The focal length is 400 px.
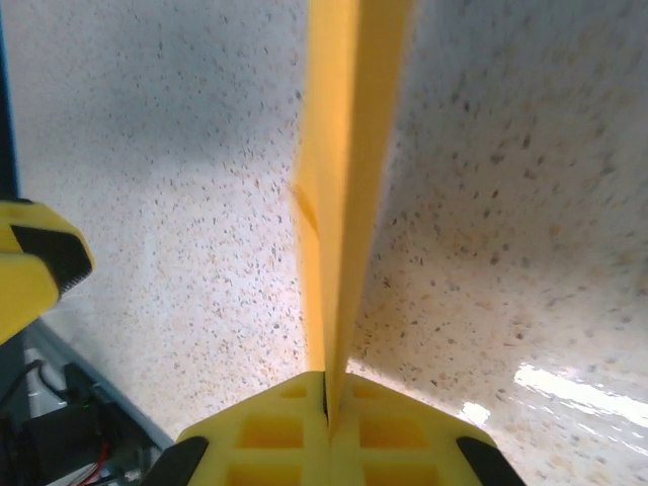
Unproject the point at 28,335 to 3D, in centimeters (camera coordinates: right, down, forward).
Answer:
(-45.5, 13.6, 60.1)

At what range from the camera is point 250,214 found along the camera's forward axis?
221mm

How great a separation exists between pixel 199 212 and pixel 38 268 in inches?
5.78

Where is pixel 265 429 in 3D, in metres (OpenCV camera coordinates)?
(-0.011, 0.033, 0.071)

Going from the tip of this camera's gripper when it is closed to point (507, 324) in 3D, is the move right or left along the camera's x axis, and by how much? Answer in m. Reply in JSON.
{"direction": "right", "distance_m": 0.062}

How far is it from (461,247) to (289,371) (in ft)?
0.40

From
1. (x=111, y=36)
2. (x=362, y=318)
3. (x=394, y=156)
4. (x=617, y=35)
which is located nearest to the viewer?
(x=617, y=35)

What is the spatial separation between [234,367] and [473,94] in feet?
0.67

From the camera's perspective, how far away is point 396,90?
5.96 inches

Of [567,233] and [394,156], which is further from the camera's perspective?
[394,156]

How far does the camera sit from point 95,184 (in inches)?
14.16

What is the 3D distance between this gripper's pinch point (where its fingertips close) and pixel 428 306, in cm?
7.6

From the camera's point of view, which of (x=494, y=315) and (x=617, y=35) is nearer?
(x=617, y=35)

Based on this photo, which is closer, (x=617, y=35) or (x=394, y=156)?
(x=617, y=35)

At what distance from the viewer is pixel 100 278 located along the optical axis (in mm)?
379

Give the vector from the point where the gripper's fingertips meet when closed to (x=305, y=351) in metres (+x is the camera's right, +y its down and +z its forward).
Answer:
(-0.012, 0.020, 0.114)

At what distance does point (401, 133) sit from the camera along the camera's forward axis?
155mm

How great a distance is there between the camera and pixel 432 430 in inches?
2.52

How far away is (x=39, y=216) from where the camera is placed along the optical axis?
13.8cm

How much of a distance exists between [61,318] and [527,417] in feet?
1.73

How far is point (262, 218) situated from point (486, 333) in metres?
0.13

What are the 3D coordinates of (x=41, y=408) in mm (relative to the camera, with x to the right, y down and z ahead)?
(-432, 245, 595)

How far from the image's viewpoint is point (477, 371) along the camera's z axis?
147 millimetres

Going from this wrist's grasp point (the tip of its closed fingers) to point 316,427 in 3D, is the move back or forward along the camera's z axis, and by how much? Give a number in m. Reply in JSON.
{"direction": "back", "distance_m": 0.026}

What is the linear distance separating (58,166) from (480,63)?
0.45 m

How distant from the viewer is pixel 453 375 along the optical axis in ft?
0.50

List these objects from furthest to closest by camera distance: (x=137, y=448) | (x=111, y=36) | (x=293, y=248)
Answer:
1. (x=137, y=448)
2. (x=111, y=36)
3. (x=293, y=248)
